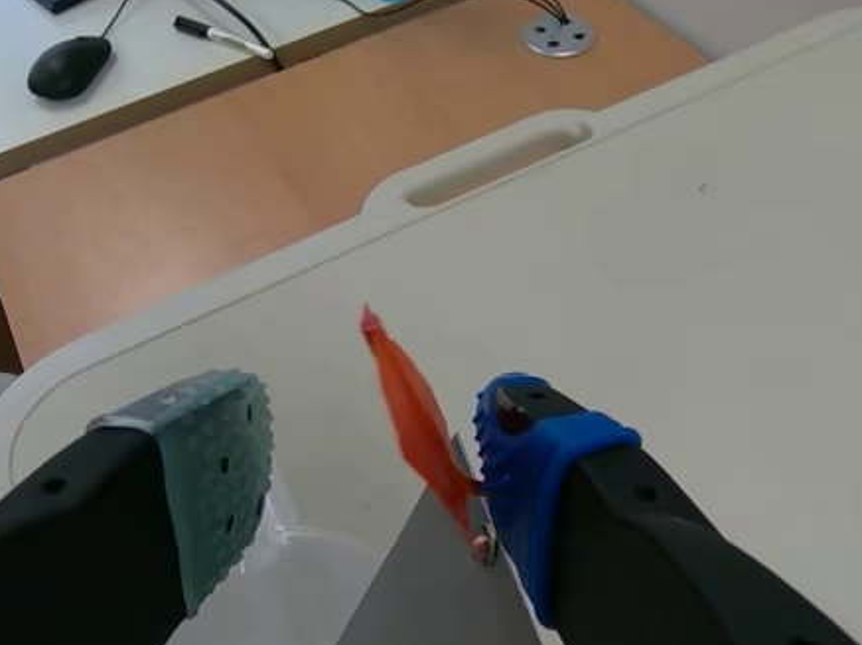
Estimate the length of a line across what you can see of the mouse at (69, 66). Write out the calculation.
True size ≈ 5.4 cm
Opposite edges: (51, 48), (88, 85)
Apparent size = √((88 - 51)² + (85 - 48)²) = 52 px
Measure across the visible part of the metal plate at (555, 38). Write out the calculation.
True size ≈ 7.2 cm
Opposite edges: (523, 35), (594, 35)
Apparent size = 594 - 523 = 71 px
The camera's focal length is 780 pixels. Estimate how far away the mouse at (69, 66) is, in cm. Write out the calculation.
Distance = focal length × true size / apparent size = 780 × 5.4 / 52 = 81.0 cm
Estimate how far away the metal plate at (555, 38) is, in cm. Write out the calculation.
Distance = focal length × true size / apparent size = 780 × 7.2 / 71 = 79.1 cm
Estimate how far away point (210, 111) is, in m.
0.749
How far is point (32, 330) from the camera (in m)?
0.612
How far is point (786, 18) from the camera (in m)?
0.662
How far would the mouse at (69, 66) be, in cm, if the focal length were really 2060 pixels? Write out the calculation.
Distance = focal length × true size / apparent size = 2060 × 5.4 / 52 = 213.9 cm
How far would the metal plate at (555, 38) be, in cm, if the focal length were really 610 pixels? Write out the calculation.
Distance = focal length × true size / apparent size = 610 × 7.2 / 71 = 61.9 cm
